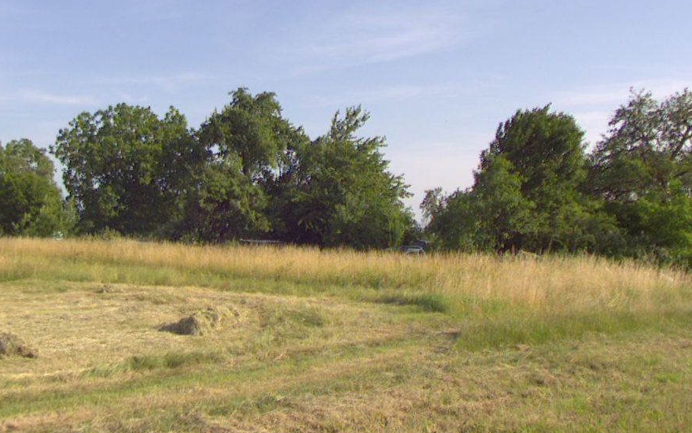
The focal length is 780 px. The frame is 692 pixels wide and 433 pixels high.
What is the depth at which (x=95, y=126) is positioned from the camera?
63037 millimetres

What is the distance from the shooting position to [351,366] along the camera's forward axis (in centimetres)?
1154

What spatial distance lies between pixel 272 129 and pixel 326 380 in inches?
2038

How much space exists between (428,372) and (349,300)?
9730mm

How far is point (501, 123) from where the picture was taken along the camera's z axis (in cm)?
4476

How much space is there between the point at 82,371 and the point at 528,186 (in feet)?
112

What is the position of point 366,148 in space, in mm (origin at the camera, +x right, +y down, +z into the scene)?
(1102, -4071, 49954)

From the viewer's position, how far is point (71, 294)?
20510 mm

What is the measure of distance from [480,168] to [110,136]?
3206cm

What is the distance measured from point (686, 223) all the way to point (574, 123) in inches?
299

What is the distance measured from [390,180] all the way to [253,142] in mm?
13366

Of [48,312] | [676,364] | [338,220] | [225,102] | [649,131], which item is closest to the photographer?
[676,364]

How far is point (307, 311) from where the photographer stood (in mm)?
17522

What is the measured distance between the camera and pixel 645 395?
890cm

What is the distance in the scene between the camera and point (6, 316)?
15.5 meters

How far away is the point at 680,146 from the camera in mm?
50975

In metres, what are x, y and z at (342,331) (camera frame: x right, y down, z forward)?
(-0.11, 2.12, 15.17)

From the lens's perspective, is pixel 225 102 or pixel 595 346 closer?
pixel 595 346

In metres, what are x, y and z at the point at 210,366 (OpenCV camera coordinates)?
(-2.04, 2.17, 11.55)

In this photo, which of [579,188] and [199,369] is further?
[579,188]

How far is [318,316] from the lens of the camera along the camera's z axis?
16950mm

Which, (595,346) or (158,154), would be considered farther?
(158,154)

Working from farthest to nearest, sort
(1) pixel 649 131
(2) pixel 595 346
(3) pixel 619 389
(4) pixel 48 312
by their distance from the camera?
(1) pixel 649 131 → (4) pixel 48 312 → (2) pixel 595 346 → (3) pixel 619 389
